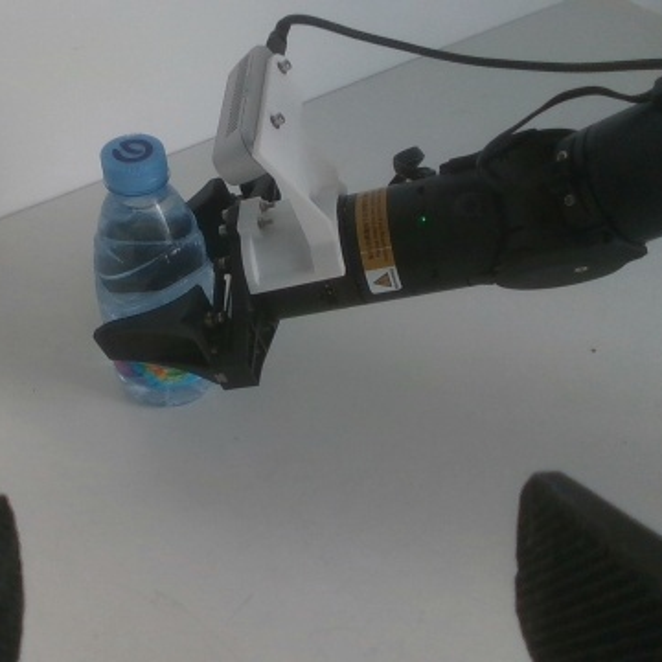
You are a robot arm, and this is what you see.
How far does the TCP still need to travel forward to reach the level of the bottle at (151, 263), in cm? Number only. 29.3
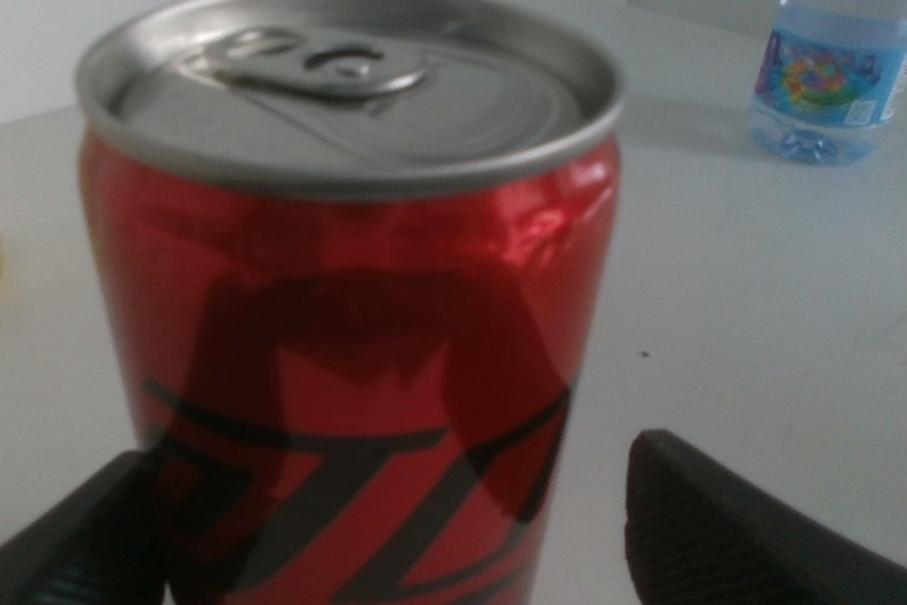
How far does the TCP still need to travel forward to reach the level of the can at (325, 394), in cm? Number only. 1.9
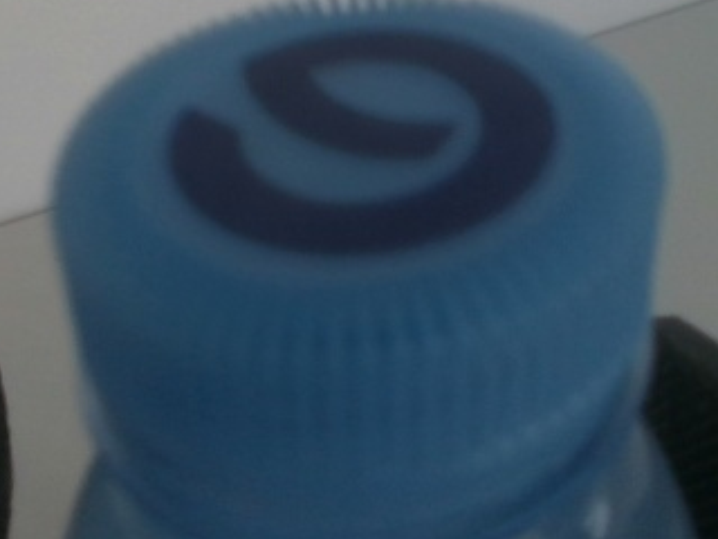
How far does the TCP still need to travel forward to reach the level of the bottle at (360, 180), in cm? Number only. 17.6
